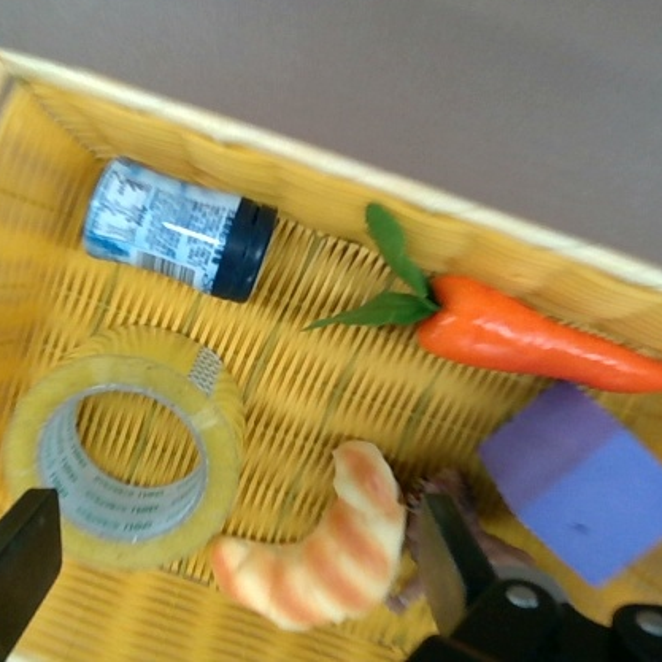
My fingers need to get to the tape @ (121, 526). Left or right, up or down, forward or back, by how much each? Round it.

0.07 metres to the left, then 0.08 metres down, then 0.14 metres forward

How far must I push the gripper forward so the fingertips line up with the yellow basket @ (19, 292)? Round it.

Around 0.15 metres

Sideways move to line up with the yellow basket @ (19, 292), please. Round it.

0.12 metres to the left

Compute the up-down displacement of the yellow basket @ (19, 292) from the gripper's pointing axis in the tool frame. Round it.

0.04 metres up

